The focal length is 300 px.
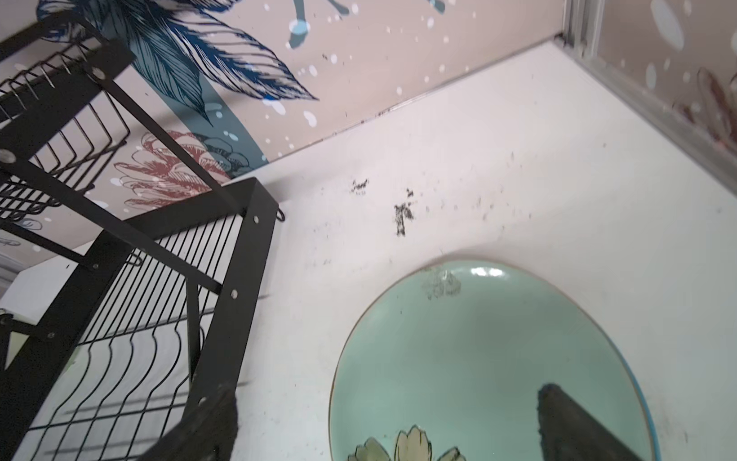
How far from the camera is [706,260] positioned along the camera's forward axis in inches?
8.69

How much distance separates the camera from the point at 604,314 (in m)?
0.23

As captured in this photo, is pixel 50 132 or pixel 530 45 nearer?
pixel 50 132

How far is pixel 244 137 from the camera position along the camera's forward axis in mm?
565

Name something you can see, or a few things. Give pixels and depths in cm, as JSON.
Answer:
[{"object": "light glint", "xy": [496, 273], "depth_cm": 26.0}]

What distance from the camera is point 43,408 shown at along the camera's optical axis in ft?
1.26

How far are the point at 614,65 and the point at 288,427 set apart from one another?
1.999 feet

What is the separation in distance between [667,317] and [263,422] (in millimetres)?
349

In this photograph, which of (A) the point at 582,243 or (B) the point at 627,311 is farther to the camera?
(A) the point at 582,243

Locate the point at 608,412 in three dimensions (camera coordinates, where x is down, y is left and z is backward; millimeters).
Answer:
(106, -150, -180)

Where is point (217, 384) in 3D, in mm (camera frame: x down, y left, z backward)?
(129, 134, -283)

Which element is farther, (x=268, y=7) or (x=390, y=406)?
(x=268, y=7)

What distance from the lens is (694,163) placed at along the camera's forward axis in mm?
263

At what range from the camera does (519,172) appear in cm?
33.6

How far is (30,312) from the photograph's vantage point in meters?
0.58

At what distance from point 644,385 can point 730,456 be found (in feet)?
0.15

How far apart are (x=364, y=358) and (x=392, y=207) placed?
179 mm

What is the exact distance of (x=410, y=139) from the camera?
443 millimetres
